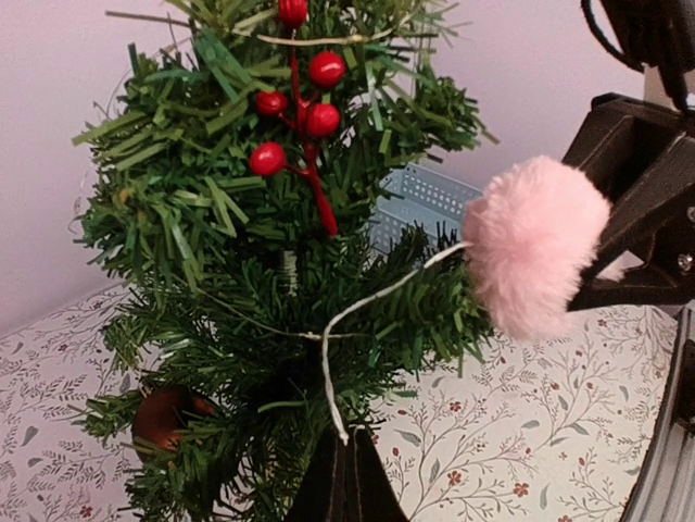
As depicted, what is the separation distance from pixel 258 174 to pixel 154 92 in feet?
0.109

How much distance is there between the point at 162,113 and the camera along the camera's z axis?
0.075 meters

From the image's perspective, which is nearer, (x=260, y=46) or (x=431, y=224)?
(x=260, y=46)

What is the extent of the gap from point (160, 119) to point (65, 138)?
487 mm

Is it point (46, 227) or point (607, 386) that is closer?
point (607, 386)

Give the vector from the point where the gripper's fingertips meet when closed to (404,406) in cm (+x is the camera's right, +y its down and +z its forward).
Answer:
(6.7, 11.4, 29.2)

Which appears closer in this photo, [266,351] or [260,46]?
[260,46]

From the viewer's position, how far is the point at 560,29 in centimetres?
52.6

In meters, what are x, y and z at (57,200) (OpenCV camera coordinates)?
(-0.417, -0.081, 0.423)

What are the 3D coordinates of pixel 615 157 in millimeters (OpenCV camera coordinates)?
(108, -39, 117)

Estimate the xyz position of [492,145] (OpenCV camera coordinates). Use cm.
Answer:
(33.0, -24.7, 75.5)

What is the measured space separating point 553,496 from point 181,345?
14.78 inches

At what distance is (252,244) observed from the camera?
145 millimetres

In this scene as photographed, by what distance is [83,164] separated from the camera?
43.1 centimetres

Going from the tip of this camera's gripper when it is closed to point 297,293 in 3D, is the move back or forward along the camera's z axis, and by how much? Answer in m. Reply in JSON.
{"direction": "forward", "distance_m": 0.069}

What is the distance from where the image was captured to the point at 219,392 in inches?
7.07

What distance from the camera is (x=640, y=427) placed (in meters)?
0.332

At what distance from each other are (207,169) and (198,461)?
12.0 cm

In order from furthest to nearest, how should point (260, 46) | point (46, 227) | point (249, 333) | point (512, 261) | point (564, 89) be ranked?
point (564, 89) → point (46, 227) → point (249, 333) → point (512, 261) → point (260, 46)

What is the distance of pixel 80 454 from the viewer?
295 mm

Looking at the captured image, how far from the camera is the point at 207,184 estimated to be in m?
0.084

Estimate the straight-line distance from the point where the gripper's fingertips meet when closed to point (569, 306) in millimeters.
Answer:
80

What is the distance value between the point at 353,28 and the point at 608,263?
0.102m

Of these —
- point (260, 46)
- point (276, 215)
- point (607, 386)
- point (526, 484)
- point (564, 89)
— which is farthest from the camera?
point (564, 89)

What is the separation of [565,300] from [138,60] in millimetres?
135

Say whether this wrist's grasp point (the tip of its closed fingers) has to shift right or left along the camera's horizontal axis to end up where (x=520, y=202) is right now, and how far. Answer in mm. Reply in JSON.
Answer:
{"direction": "right", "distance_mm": 50}

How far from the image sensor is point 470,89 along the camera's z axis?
736mm
